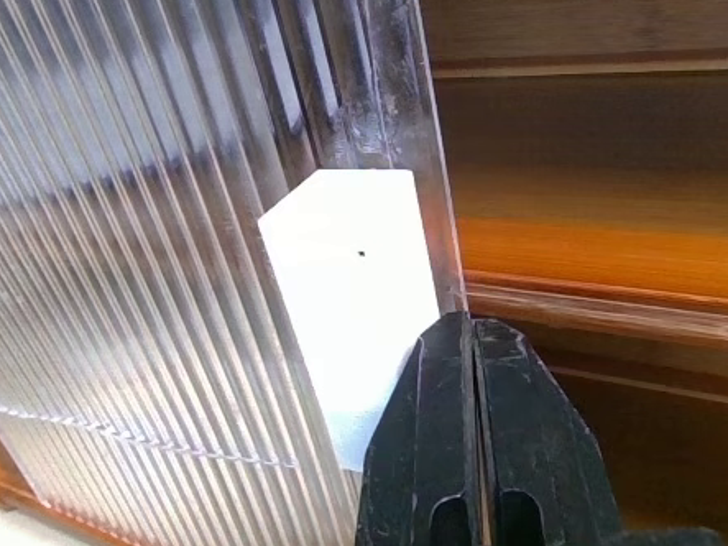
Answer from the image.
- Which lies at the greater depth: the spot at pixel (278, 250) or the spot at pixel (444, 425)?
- The spot at pixel (278, 250).
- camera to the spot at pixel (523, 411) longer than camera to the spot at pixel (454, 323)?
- Nope.
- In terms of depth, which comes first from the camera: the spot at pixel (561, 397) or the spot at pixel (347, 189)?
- The spot at pixel (561, 397).
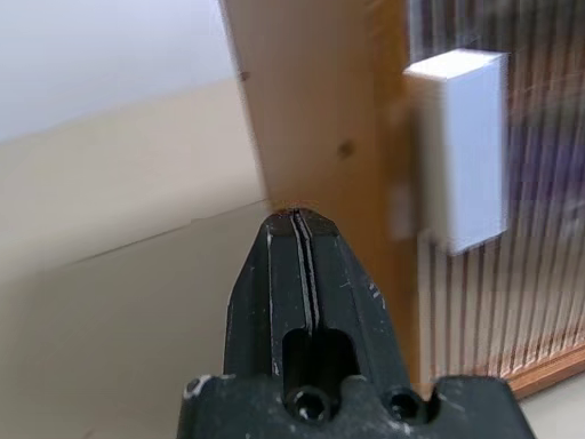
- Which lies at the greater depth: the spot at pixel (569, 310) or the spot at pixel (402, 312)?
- The spot at pixel (569, 310).
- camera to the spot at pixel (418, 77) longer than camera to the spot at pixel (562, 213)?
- Nope.
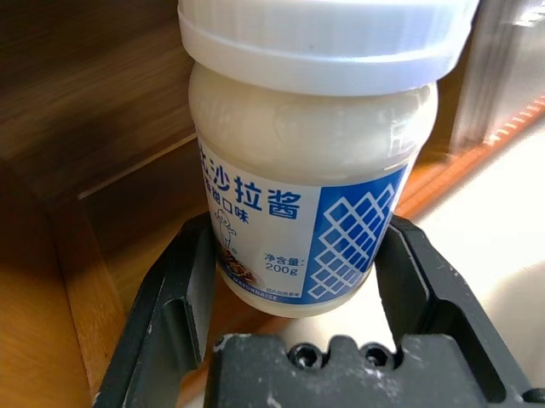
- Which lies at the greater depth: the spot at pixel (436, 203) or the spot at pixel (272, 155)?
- The spot at pixel (436, 203).
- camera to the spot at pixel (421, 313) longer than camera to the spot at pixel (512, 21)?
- Nope.
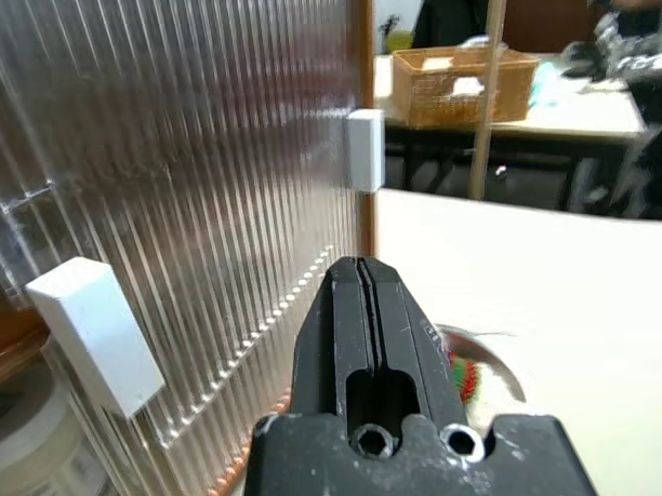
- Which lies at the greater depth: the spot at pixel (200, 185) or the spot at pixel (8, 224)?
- The spot at pixel (200, 185).
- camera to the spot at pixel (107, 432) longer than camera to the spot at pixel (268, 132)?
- Nope.
